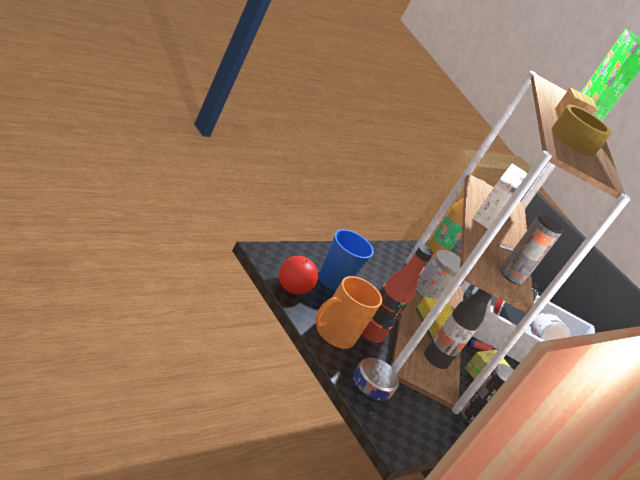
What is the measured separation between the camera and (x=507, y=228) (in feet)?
5.629

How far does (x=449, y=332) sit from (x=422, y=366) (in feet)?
0.298

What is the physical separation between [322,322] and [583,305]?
864 mm

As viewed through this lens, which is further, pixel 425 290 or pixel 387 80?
pixel 387 80

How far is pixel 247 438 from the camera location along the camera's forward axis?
233.0cm

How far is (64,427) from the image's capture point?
207.7 cm

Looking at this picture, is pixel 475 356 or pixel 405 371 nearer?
pixel 405 371

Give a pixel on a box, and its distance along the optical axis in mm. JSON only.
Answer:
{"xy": [499, 196], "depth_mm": 1634}

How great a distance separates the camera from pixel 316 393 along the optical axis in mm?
2616

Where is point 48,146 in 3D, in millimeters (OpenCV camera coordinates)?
(-1011, -348, 3023)

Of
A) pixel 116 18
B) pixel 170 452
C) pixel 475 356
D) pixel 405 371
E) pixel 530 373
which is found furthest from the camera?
pixel 116 18

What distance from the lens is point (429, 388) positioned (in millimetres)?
1615

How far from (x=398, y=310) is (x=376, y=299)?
5.5cm

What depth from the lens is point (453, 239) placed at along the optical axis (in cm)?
205.1

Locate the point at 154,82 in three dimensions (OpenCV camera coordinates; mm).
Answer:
(-779, -742, 3824)

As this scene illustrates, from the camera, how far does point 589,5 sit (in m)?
4.991

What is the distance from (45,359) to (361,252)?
1.004 m

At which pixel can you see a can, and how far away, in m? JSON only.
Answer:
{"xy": [531, 249], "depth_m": 1.484}

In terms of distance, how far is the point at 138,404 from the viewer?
88.45 inches
